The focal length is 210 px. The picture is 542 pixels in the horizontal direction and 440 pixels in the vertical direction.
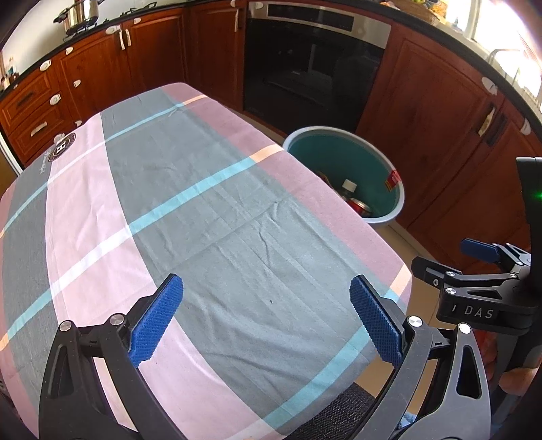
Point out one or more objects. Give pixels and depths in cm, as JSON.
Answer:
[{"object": "dark oven", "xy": [311, 68], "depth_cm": 57.9}, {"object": "bin", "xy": [394, 190], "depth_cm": 33.0}, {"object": "checked tablecloth", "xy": [210, 203], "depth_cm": 19.9}]

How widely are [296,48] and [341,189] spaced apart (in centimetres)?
55.9

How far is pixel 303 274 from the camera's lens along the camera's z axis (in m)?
0.17

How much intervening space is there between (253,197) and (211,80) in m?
1.17

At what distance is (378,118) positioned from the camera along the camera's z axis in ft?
1.74

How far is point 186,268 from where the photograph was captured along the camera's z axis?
161 millimetres

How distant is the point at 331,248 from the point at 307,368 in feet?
0.35

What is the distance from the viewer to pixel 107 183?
0.673 feet

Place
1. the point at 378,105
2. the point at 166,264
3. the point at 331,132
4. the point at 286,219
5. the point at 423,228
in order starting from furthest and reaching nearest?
the point at 423,228 > the point at 378,105 > the point at 331,132 > the point at 286,219 > the point at 166,264

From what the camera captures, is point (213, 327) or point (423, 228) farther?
point (423, 228)

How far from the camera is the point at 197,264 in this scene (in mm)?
164

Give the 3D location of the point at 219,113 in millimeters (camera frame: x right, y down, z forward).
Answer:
(-73, -171, 296)

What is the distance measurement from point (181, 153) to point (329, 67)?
1.985 ft

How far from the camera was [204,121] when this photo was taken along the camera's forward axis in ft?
0.92

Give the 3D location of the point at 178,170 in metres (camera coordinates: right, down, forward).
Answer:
(-0.100, -0.058, 0.222)

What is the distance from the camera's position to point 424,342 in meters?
0.05

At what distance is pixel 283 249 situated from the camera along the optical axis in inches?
7.00

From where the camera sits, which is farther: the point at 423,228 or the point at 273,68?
the point at 273,68
